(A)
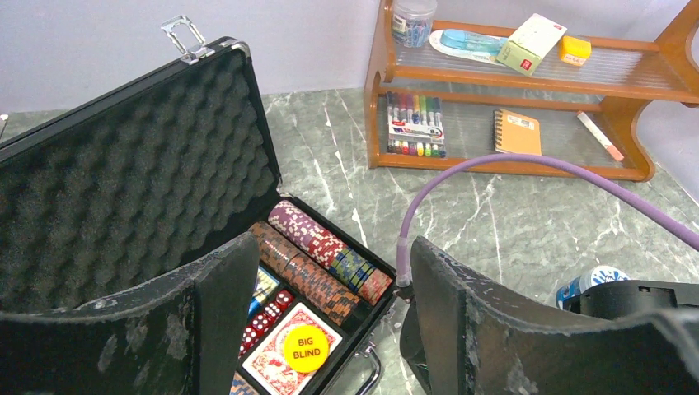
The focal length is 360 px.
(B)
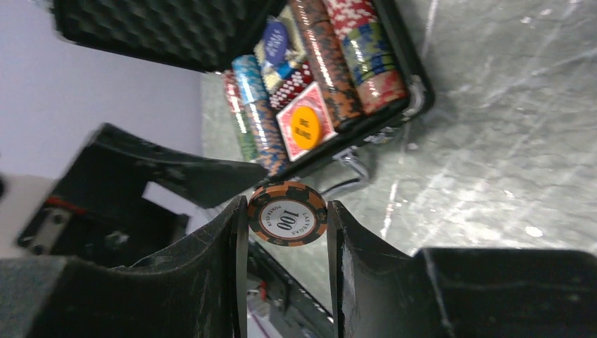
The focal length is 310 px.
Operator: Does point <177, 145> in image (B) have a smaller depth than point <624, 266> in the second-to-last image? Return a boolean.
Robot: false
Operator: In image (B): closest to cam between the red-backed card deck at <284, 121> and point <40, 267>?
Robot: point <40, 267>
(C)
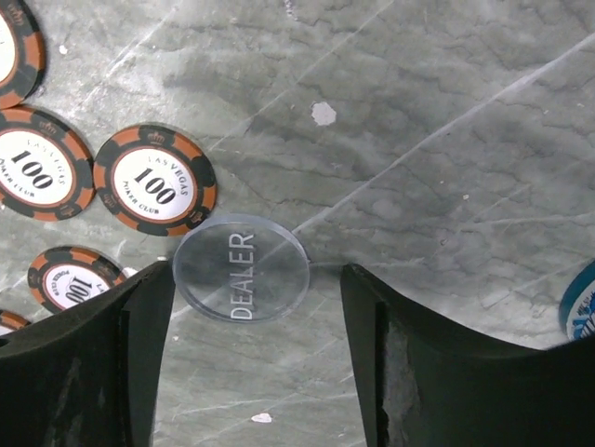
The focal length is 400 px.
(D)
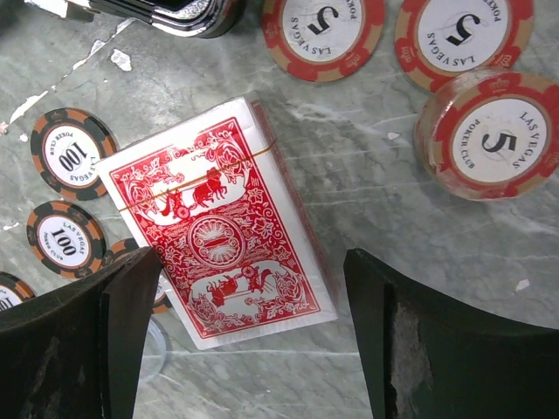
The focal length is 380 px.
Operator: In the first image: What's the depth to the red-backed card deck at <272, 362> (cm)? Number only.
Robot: 37.7
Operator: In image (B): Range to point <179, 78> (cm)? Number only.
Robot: 63.8
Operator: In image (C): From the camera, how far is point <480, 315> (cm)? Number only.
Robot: 16.5
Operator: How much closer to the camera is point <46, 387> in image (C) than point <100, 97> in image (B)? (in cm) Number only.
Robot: 50.1
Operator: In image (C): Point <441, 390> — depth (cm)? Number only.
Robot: 6.2
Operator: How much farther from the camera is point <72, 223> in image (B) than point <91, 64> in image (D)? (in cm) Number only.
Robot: 4.6
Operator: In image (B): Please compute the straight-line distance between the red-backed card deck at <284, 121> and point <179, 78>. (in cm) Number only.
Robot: 37.0
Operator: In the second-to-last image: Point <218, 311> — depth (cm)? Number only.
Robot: 16.4
